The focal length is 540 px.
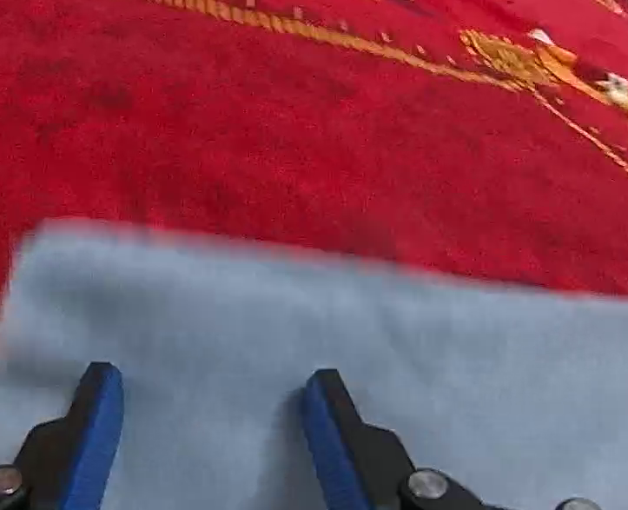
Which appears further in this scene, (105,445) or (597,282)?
(597,282)

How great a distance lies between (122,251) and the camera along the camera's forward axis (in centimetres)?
12.5

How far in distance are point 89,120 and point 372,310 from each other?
111 millimetres

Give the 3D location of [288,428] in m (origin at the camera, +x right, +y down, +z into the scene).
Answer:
(-0.005, 0.039, 0.115)

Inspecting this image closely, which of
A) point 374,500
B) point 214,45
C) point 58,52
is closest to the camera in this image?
point 374,500

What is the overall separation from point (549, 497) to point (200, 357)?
0.103 meters

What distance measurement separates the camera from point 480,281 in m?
0.170

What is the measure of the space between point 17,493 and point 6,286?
0.069 metres

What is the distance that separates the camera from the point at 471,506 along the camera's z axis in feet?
0.242

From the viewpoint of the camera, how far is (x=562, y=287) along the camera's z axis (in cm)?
18.3

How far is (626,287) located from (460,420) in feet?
0.395

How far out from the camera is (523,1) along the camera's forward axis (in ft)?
1.617

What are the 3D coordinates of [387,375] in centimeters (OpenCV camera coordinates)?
(1.9, 3.0, 13.1)

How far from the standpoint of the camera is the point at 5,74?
17.2 cm

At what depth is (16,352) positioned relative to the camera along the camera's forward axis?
10.3 centimetres

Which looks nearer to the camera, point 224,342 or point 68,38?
point 224,342

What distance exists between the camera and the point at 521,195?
0.211 metres

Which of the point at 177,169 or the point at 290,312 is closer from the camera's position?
the point at 290,312

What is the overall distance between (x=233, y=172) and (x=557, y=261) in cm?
12.7

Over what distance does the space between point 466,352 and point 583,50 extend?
0.415 m

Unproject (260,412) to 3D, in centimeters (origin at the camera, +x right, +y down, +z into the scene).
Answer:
(-1.1, 3.5, 11.6)

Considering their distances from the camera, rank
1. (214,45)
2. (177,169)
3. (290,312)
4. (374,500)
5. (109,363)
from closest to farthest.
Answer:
(374,500) < (109,363) < (290,312) < (177,169) < (214,45)

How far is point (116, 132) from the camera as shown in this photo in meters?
0.164
